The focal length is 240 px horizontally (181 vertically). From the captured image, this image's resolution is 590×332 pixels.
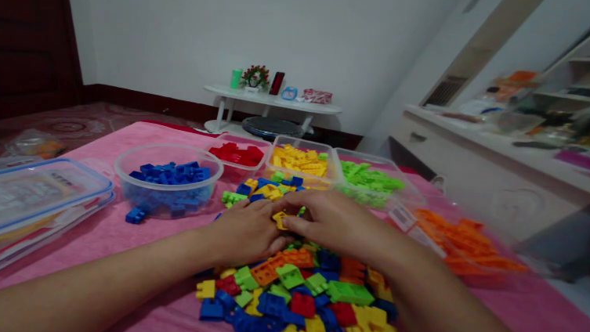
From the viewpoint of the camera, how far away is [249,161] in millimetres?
477

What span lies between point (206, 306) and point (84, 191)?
0.804ft

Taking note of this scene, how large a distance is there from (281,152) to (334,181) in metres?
0.17

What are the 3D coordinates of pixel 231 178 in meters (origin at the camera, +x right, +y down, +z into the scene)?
(-0.120, 0.033, 0.447)

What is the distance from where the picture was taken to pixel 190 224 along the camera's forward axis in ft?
1.03

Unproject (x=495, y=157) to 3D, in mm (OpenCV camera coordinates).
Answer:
(485, -30, 785)

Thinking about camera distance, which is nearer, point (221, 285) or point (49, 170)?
point (221, 285)

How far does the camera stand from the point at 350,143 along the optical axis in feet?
6.91

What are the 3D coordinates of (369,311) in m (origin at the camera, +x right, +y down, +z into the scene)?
(0.067, 0.187, 0.265)

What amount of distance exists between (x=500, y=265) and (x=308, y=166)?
33.0 cm

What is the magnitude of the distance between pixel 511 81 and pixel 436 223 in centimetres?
126.4

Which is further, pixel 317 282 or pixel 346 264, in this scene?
pixel 346 264

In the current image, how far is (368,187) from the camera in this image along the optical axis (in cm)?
54.9

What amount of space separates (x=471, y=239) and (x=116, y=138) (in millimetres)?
689

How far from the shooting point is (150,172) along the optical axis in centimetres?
34.8

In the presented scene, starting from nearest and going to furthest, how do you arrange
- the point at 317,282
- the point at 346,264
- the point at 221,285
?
the point at 221,285
the point at 317,282
the point at 346,264

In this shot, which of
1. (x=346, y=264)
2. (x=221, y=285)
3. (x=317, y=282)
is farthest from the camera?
(x=346, y=264)

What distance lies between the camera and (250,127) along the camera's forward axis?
3.890ft

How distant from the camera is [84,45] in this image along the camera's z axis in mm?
1660

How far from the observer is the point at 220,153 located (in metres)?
0.46

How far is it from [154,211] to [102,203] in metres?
0.08

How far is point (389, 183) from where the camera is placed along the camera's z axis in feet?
1.90

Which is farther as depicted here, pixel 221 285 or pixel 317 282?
pixel 317 282
